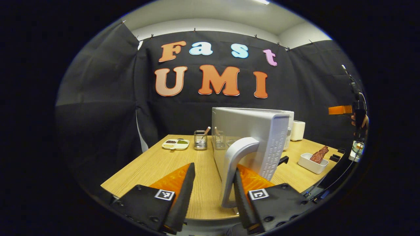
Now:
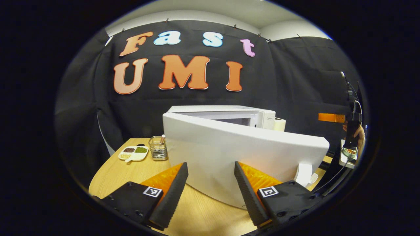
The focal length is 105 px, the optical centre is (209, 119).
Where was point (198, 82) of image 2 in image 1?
[231, 89]
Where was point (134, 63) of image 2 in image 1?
[174, 69]
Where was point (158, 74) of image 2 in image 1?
[197, 81]
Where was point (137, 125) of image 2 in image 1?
[176, 123]
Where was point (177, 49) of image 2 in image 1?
[211, 60]
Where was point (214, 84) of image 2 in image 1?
[244, 92]
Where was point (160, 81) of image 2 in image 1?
[199, 87]
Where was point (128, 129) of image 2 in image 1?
[165, 127]
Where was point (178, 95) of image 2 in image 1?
[214, 100]
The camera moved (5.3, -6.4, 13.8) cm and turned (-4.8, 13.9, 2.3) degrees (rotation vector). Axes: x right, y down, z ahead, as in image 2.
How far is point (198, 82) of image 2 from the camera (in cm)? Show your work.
In image 1: (231, 89)
Lens distortion: too large to triangulate
Depth: about 74.2 cm
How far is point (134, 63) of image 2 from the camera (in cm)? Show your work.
In image 1: (174, 69)
Lens distortion: too large to triangulate
Depth: about 55.9 cm
